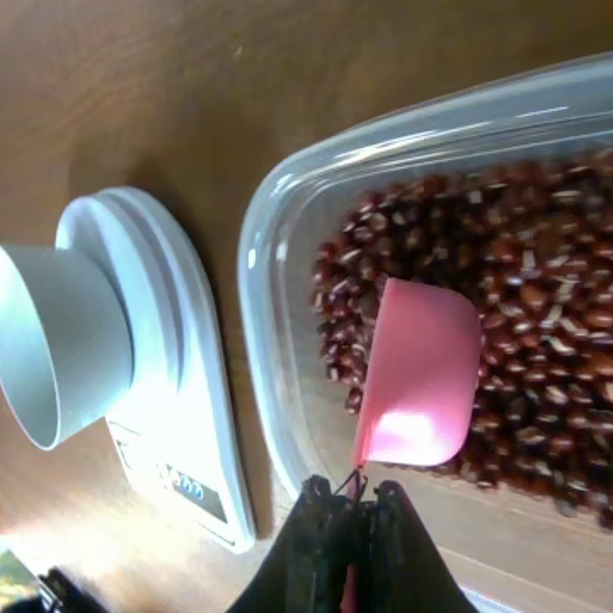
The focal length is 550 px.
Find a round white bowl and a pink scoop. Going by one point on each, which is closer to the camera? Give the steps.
Round white bowl: pixel (57, 338), depth ≈ 27.2 cm
Pink scoop: pixel (424, 355), depth ≈ 12.8 cm
Comparison: 12.8 < 27.2
Answer: pink scoop
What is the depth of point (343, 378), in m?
0.18
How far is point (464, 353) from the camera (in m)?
0.13
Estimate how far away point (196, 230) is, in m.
0.32
